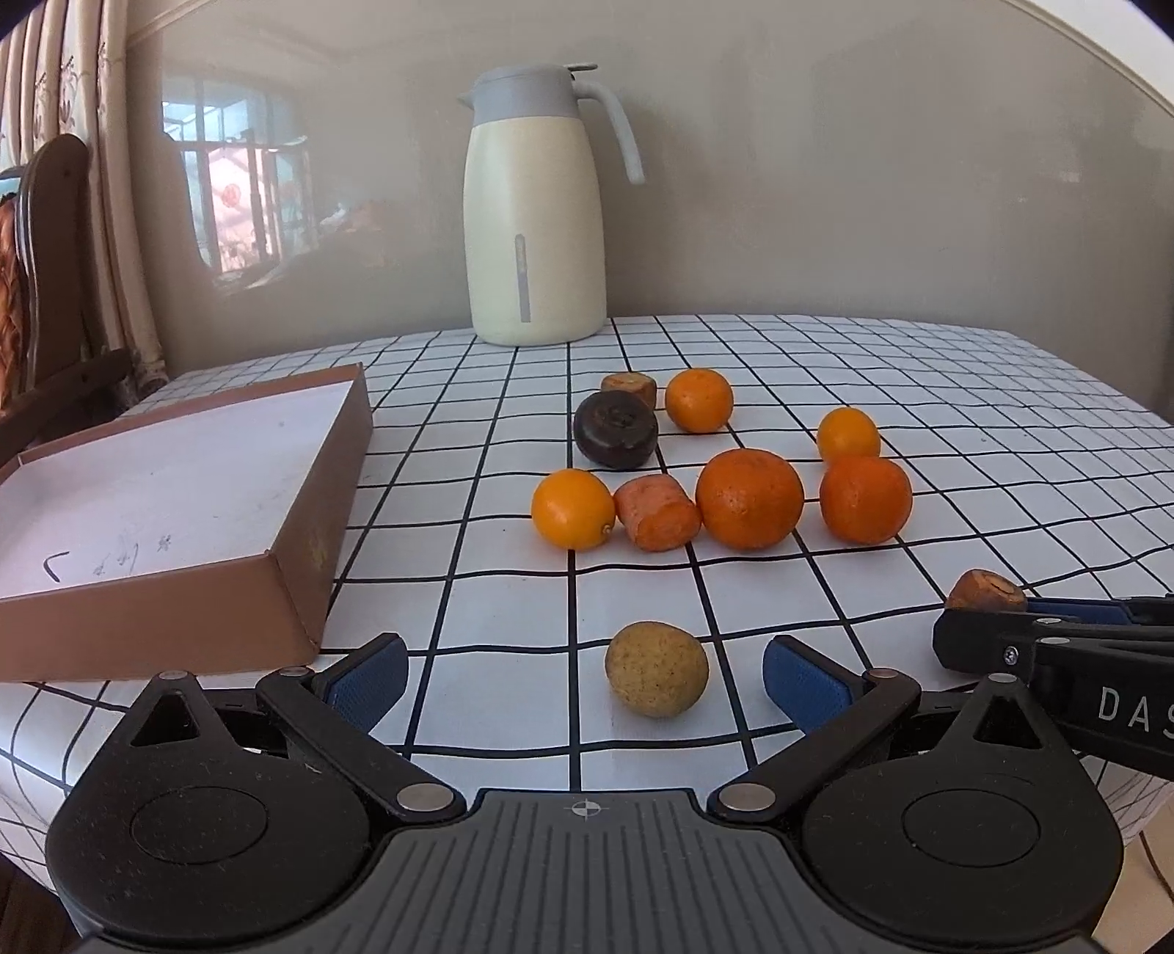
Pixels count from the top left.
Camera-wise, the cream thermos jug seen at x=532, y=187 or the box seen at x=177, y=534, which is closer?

box

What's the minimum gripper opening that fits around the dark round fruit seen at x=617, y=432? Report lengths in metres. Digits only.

0.043

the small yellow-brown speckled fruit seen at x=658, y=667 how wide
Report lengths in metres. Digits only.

0.028

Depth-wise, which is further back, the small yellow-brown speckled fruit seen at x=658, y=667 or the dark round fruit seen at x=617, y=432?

dark round fruit

